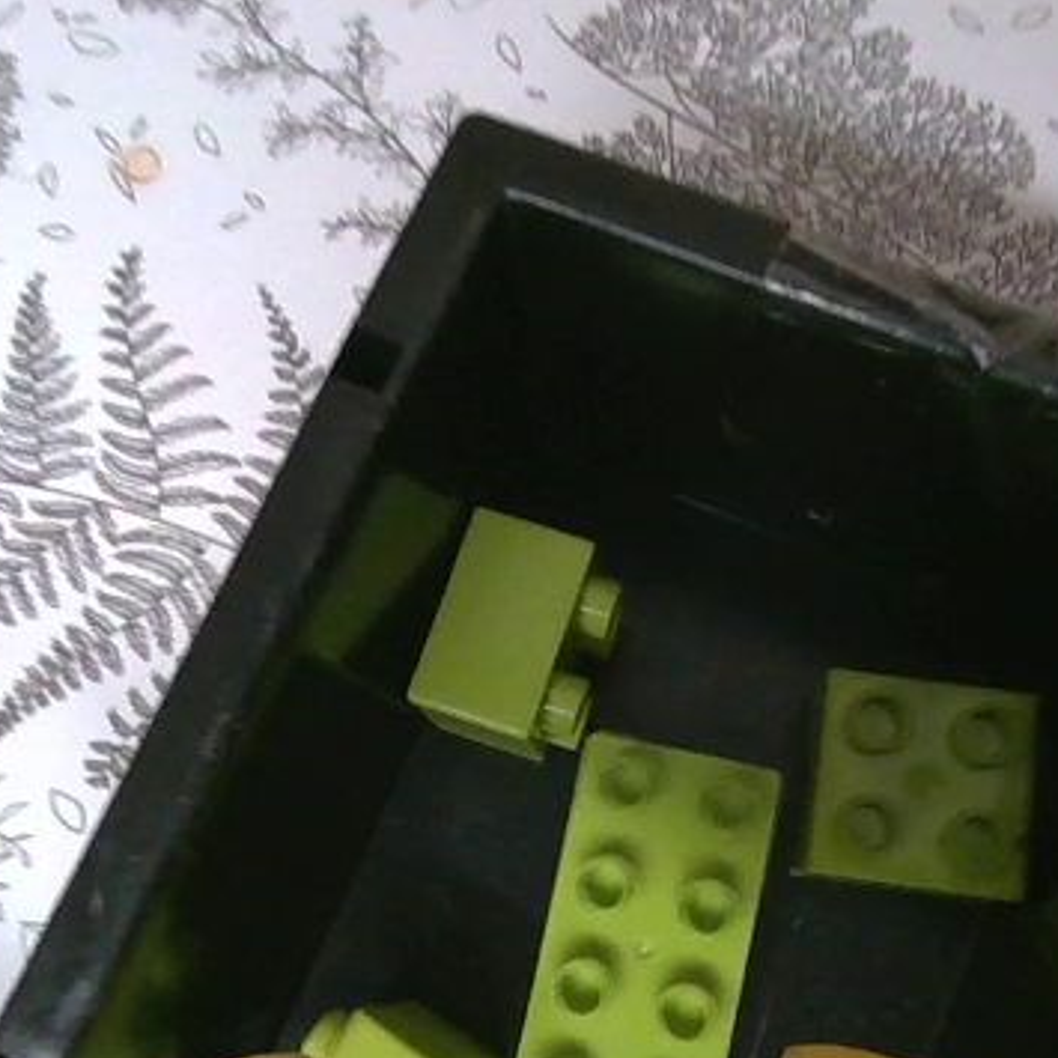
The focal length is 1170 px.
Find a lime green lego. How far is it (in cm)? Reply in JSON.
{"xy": [669, 827], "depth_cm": 17.5}
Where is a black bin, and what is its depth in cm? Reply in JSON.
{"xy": [830, 466], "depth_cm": 16.7}
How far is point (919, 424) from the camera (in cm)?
14.3
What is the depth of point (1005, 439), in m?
0.138
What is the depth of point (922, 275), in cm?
13.0
